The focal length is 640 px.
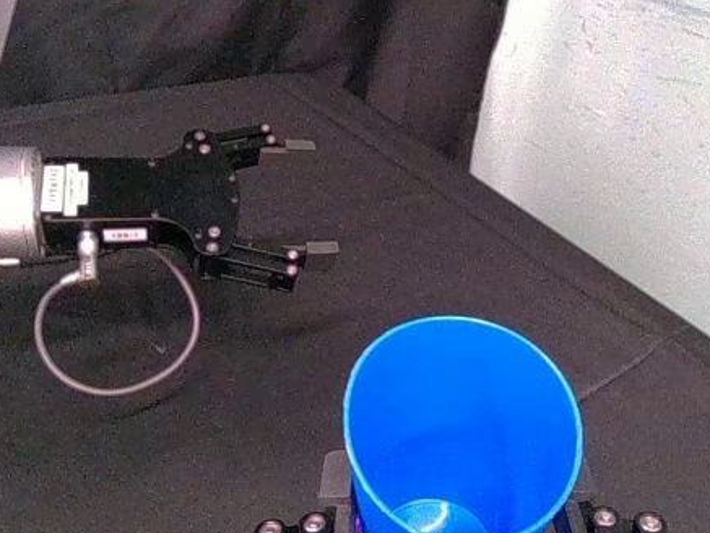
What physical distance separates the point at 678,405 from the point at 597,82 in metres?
0.52

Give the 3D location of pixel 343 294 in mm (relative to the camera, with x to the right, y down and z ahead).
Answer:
(-8, 22, 487)

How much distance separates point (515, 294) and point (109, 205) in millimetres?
306

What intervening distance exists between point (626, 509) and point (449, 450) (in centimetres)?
21.6

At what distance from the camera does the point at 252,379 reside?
0.41m

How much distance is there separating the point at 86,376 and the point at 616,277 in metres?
0.41

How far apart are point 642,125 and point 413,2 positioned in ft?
1.09

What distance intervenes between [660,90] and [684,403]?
1.500 feet

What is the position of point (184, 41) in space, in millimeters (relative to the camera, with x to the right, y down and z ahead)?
(-193, -256, 746)

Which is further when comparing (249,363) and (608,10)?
(608,10)

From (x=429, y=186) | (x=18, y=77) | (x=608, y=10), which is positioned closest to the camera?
(x=429, y=186)

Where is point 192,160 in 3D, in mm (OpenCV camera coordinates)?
(-90, -59, 365)

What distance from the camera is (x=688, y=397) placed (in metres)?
0.42

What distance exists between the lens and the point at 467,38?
2.587 ft

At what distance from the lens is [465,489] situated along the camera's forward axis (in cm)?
20.0

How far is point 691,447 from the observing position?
0.39 meters

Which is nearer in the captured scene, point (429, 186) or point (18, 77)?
point (429, 186)

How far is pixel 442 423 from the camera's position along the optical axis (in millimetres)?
188

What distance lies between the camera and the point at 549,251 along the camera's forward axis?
553 millimetres

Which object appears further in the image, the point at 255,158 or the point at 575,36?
the point at 575,36

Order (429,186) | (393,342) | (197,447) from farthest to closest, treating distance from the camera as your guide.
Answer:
1. (429,186)
2. (197,447)
3. (393,342)

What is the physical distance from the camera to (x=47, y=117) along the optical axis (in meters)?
0.69

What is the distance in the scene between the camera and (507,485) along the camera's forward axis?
7.22 inches
